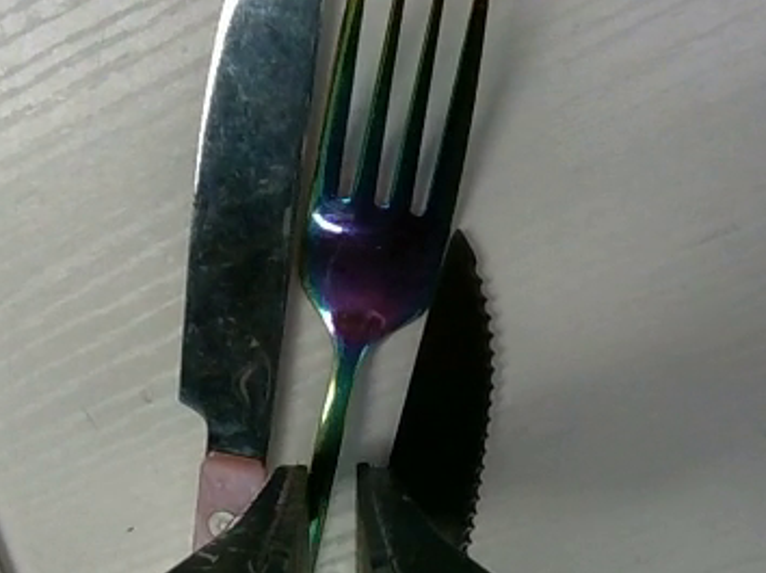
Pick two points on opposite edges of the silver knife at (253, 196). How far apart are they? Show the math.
True size ~ 1.7 cm
Edges: (195, 189), (294, 202)
Size in the image = sqrt((294 - 195)**2 + (202 - 189)**2) = 100 px
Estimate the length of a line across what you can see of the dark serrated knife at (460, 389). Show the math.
True size ~ 1.4 cm
Edges: (409, 381), (492, 395)
Size in the image = sqrt((492 - 409)**2 + (395 - 381)**2) = 84 px
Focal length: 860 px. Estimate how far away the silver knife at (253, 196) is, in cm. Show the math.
Depth = focal length * true size / size in the image = 860 * 1.7 / 100 = 14.6 cm
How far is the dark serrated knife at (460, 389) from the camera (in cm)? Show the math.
Depth = focal length * true size / size in the image = 860 * 1.4 / 84 = 14.3 cm
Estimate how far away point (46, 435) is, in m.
0.160
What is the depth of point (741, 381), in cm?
13.9
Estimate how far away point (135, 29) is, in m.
0.136
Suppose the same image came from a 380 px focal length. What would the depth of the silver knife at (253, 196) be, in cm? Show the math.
Depth = focal length * true size / size in the image = 380 * 1.7 / 100 = 6.5 cm
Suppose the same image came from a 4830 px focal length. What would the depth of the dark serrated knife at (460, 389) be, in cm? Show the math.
Depth = focal length * true size / size in the image = 4830 * 1.4 / 84 = 80.5 cm
